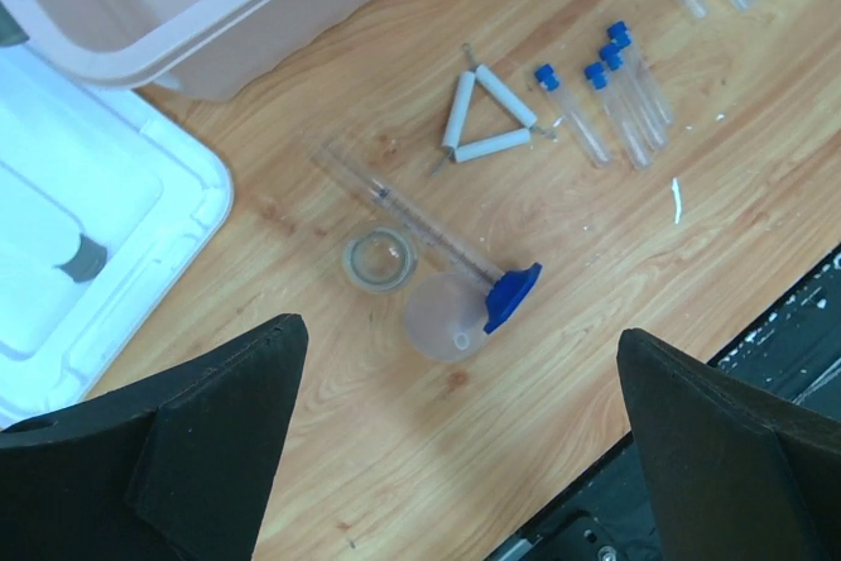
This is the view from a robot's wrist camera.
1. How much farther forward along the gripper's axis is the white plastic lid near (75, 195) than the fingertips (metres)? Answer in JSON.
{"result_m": 0.176}
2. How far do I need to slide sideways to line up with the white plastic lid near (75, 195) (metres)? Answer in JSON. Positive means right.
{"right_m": -0.257}
